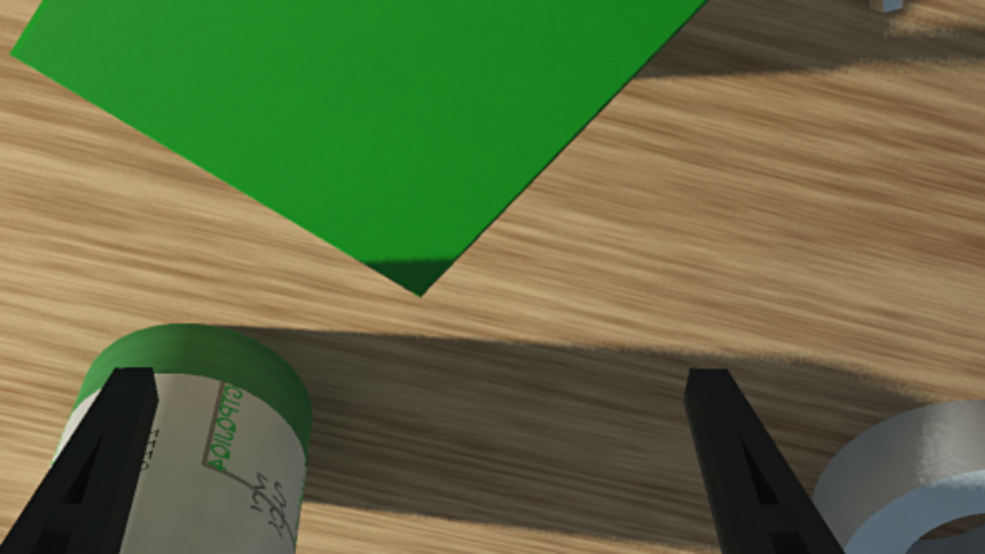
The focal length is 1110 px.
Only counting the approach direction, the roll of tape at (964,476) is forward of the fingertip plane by 0.054 m.
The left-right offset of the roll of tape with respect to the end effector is 0.109 m right.
